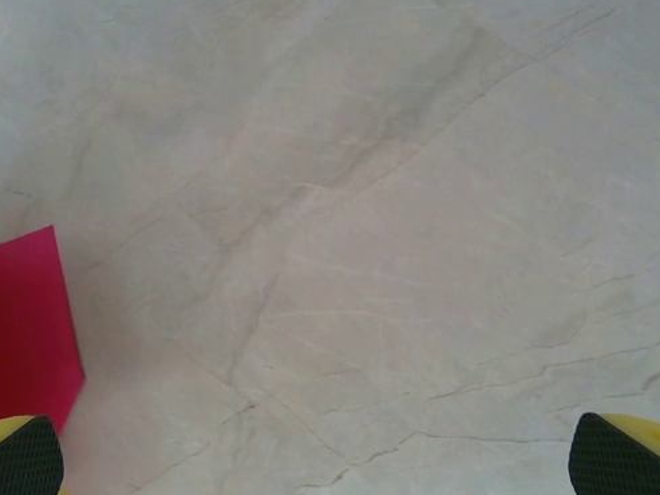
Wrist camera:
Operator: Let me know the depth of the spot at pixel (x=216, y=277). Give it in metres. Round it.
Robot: 0.27 metres
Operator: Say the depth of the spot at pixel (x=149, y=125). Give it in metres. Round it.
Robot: 0.28 metres
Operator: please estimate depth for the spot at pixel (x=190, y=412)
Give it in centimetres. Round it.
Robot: 28 centimetres
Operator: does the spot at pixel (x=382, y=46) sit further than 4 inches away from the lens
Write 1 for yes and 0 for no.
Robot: 1
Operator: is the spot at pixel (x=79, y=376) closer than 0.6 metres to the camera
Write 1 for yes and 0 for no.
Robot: 1
